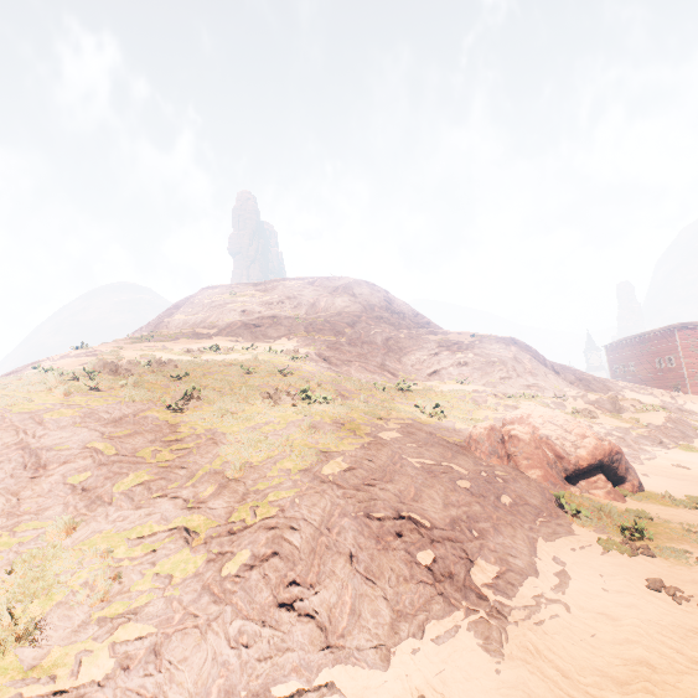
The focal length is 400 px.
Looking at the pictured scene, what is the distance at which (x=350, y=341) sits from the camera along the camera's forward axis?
112 ft

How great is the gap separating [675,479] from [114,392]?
19551 millimetres

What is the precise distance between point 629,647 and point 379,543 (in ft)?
12.9

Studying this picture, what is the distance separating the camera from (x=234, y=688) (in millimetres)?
4905

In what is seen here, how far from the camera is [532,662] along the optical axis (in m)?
5.58

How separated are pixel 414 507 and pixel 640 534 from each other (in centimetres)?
584

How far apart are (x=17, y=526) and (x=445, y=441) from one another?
1050cm

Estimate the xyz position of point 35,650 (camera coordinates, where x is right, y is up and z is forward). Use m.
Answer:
(-3.82, -3.67, 4.71)

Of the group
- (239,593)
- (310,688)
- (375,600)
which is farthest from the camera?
(375,600)

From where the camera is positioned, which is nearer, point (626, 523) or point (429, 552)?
point (429, 552)

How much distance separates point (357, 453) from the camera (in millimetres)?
9867

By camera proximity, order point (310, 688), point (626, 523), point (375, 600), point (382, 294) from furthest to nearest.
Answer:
point (382, 294) → point (626, 523) → point (375, 600) → point (310, 688)

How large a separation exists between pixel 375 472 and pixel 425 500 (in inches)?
49.6

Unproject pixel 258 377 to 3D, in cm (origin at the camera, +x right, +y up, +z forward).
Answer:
(-381, -121, 1651)

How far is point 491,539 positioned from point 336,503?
3.32 m

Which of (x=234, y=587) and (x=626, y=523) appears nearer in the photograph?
(x=234, y=587)

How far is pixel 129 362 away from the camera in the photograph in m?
14.0

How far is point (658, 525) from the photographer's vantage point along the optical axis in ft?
33.7

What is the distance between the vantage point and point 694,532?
9.93 meters

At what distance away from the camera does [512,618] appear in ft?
20.8

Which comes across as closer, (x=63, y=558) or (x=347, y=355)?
(x=63, y=558)

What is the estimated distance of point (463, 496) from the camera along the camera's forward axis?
30.6ft

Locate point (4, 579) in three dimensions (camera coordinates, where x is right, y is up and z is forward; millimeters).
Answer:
(-5056, -3385, 5674)
